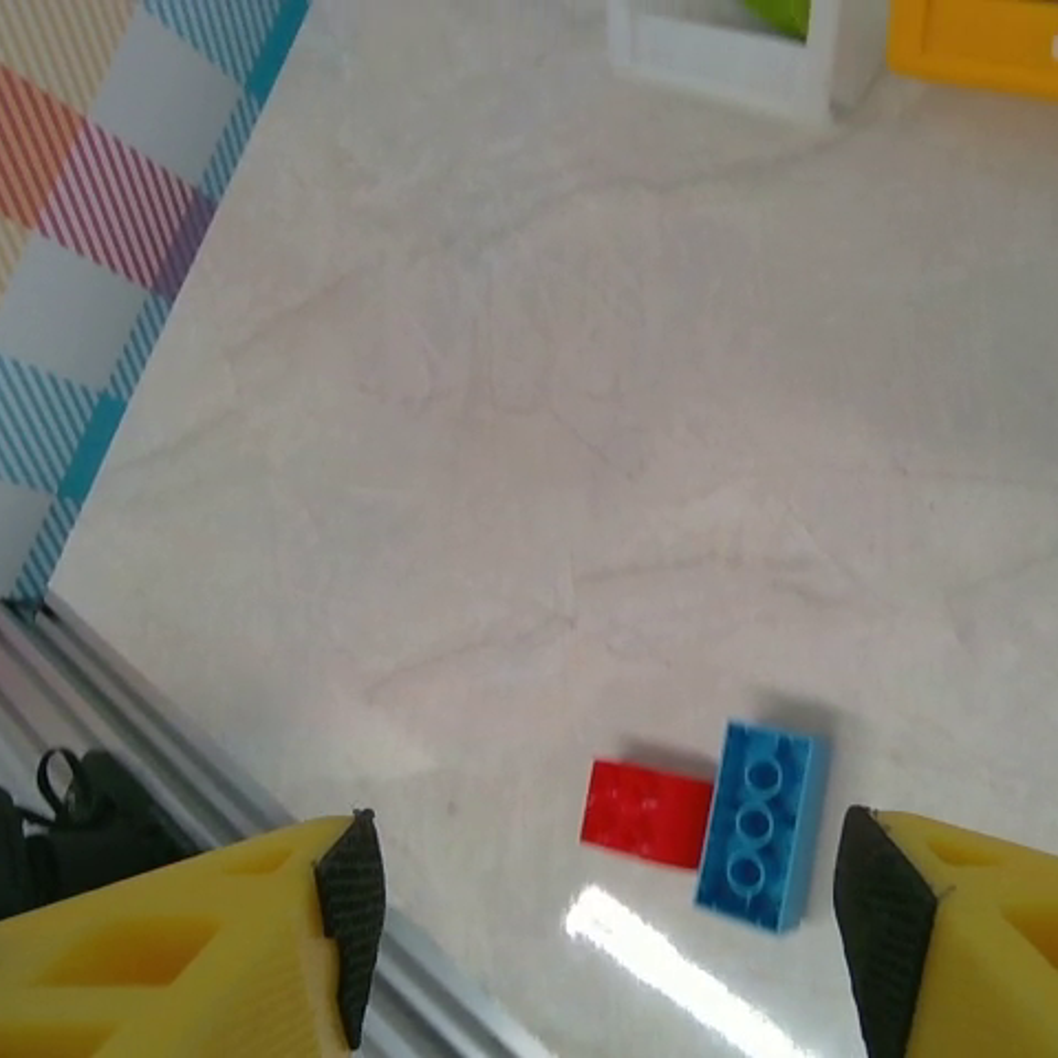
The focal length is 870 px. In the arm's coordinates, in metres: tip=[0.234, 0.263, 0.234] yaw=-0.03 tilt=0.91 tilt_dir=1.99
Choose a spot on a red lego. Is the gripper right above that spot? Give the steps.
Red lego: pixel (644, 814)
Spot straight below the gripper: (950, 835)
Gap right in the image: about -0.101 m
Gap up in the image: about 0.009 m
Image right, in the arm's axes = (cos(yaw), sin(yaw)) = (cos(-0.03), sin(-0.03)) = (1.000, -0.030)
Image up, in the arm's axes = (-sin(yaw), cos(yaw)) = (0.030, 1.000)
Move = gap right * image right + gap up * image up = -0.101 * (1.000, -0.030) + 0.009 * (0.030, 1.000) = (-0.101, 0.012) m
Target = tip + move = (0.234, 0.263) + (-0.101, 0.012) = (0.133, 0.275) m
Length of the move = sqrt((-0.101)^2 + 0.012^2) = 0.102 m
Lined up (within 0.02 m)? 0.102 >= 0.02, so no
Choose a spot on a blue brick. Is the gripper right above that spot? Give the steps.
Blue brick: pixel (768, 805)
Spot straight below the gripper: (950, 835)
Gap right in the image: about -0.054 m
Gap up in the image: about 0.010 m
Image right, in the arm's axes = (cos(yaw), sin(yaw)) = (cos(-0.03), sin(-0.03)) = (1.000, -0.030)
Image up, in the arm's axes = (-sin(yaw), cos(yaw)) = (0.030, 1.000)
Move = gap right * image right + gap up * image up = -0.054 * (1.000, -0.030) + 0.010 * (0.030, 1.000) = (-0.054, 0.012) m
Target = tip + move = (0.234, 0.263) + (-0.054, 0.012) = (0.180, 0.275) m
Length of the move = sqrt((-0.054)^2 + 0.012^2) = 0.055 m
Lined up (within 0.02 m)? 0.055 >= 0.02, so no
